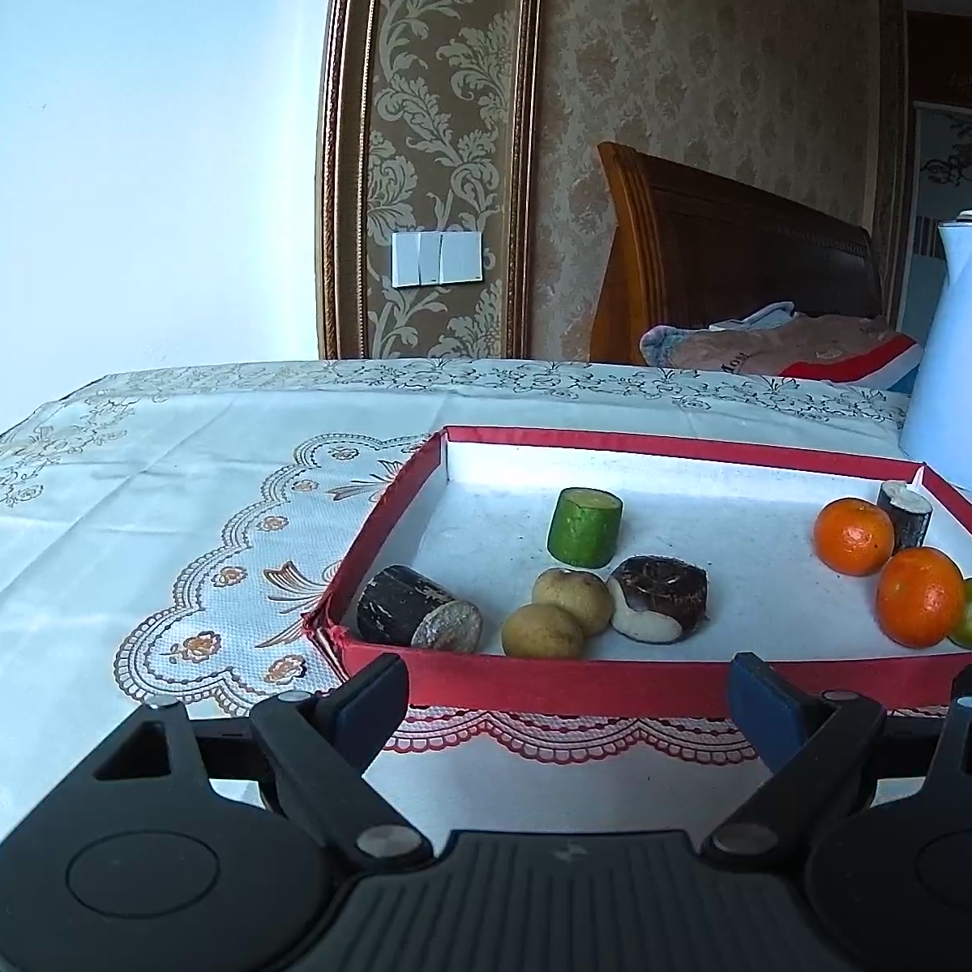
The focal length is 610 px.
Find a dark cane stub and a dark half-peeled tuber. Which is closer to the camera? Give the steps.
Dark cane stub: pixel (405, 606), depth ≈ 20.1 cm
Dark half-peeled tuber: pixel (661, 602), depth ≈ 23.1 cm
Comparison: 20.1 < 23.1
Closer to the camera: dark cane stub
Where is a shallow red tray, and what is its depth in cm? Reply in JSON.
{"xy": [575, 687], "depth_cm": 19.0}
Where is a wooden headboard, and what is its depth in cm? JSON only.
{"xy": [738, 254], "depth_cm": 146.2}
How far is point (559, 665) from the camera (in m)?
0.18
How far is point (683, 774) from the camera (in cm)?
18.3
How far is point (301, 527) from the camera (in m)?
0.31
